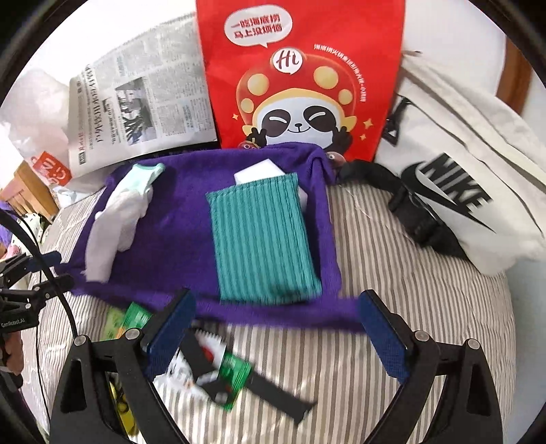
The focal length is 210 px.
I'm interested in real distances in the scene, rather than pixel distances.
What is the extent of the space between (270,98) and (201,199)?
15.7cm

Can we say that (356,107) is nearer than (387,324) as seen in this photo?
No

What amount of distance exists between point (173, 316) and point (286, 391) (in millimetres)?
132

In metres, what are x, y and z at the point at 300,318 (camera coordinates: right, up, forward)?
(0.018, -0.068, 0.156)

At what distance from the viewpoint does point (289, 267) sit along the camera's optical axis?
0.572 ft

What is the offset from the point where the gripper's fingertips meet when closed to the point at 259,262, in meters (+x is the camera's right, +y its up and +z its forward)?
(-0.017, 0.010, 0.052)

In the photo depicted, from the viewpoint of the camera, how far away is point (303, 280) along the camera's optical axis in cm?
17.0

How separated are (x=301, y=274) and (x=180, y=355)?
127 mm

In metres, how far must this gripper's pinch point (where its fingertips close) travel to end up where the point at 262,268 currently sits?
0.05

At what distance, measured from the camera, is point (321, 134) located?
0.823ft

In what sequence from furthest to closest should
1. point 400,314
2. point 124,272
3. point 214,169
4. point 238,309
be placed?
point 214,169 → point 124,272 → point 400,314 → point 238,309

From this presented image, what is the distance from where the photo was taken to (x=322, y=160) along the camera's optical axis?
24.9 cm

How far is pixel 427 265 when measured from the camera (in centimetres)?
20.5

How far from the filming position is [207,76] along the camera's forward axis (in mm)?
197

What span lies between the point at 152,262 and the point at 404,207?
12.30 inches

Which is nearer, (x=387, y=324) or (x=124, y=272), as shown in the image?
(x=387, y=324)

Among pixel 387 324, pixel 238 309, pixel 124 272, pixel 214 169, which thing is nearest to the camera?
pixel 387 324

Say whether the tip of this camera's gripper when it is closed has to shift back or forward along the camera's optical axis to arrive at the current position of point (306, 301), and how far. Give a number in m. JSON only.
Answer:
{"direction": "forward", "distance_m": 0.035}

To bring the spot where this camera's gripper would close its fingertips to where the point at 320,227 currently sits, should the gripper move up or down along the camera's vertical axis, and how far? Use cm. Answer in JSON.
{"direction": "up", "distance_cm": 4.1}

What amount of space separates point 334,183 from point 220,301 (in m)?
0.20

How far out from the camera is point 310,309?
153 millimetres

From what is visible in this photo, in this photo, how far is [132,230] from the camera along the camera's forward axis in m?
0.22

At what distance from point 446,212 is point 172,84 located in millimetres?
385

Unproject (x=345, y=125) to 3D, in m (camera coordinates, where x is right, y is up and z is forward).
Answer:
(0.087, 0.136, 0.235)

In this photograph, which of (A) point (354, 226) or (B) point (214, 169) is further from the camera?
(B) point (214, 169)

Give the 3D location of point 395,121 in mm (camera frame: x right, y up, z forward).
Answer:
(149, 140, 207)

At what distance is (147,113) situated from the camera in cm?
22.9
